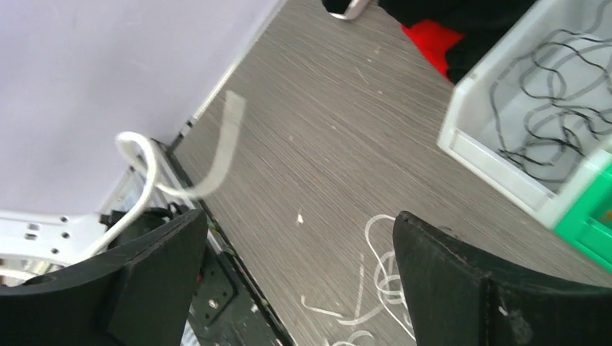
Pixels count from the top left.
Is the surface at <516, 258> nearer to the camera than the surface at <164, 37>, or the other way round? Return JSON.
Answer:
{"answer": "surface at <516, 258>"}
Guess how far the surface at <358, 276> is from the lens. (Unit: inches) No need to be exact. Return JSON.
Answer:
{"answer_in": 15}
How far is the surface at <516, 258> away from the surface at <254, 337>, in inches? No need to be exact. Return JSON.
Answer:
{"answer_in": 12}
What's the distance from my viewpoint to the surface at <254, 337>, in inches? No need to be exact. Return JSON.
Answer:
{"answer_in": 16}
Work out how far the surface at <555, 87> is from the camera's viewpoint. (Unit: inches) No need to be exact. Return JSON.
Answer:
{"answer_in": 13}
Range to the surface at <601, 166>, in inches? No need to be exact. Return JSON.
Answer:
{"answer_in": 9}
